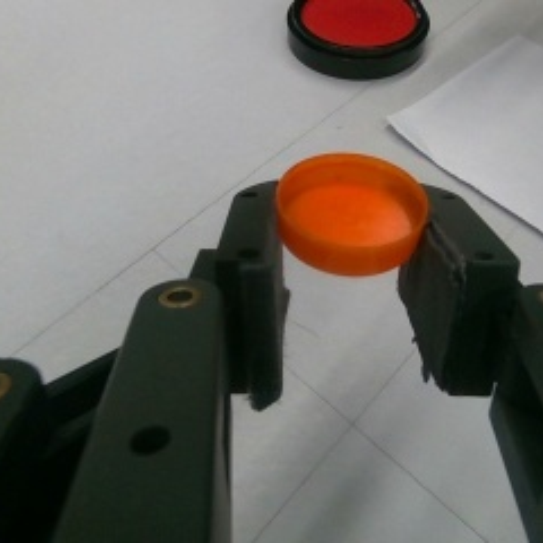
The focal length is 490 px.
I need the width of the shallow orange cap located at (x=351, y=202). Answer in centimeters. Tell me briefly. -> Best guess: 3.1 cm.
